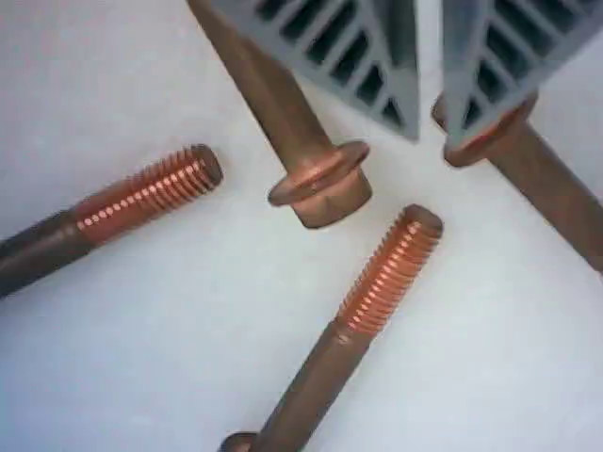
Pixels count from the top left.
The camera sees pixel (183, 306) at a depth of 16.2 cm.
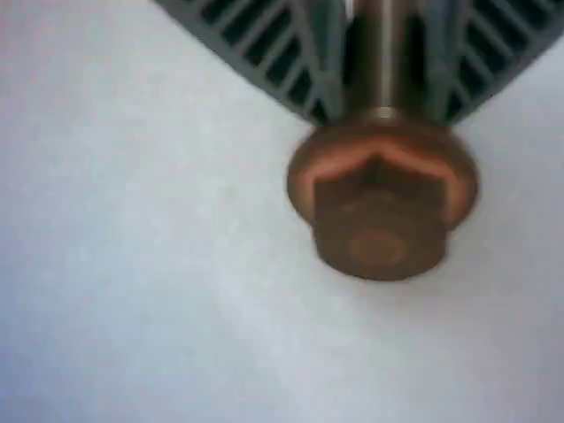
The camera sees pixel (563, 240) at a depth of 11.8 cm.
